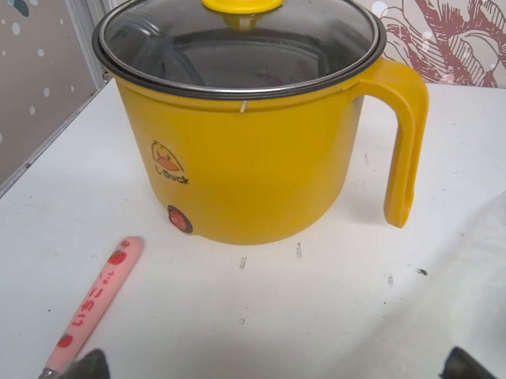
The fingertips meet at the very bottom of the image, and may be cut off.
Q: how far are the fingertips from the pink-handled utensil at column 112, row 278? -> The pink-handled utensil at column 112, row 278 is 151 mm away.
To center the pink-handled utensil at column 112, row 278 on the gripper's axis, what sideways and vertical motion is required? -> Shift 100 mm to the left and 60 mm down.
